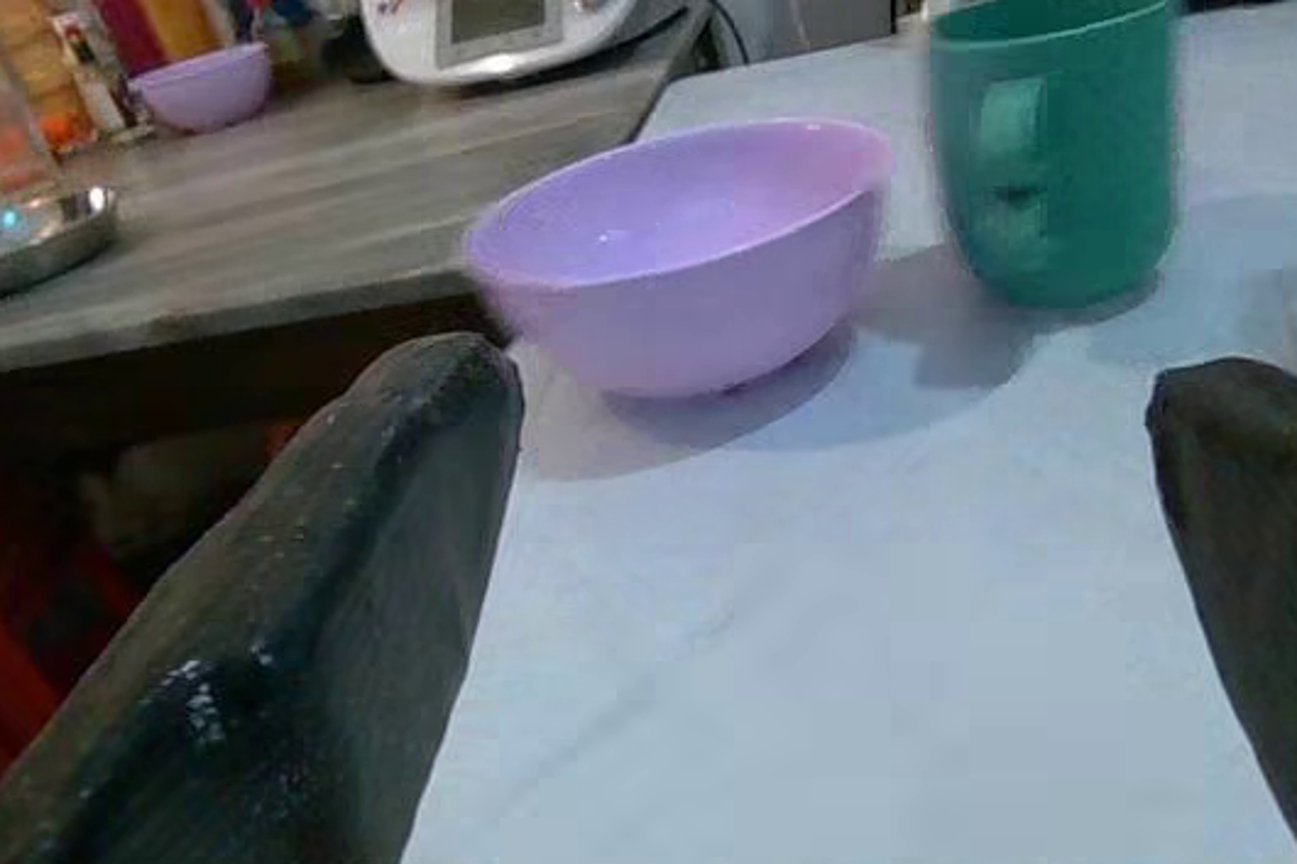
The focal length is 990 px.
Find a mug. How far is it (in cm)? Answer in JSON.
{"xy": [1053, 79], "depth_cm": 27.7}
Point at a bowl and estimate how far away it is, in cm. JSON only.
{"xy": [209, 91], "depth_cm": 100.4}
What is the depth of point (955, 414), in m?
0.290
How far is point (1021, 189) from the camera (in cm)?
28.2
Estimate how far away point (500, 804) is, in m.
0.203
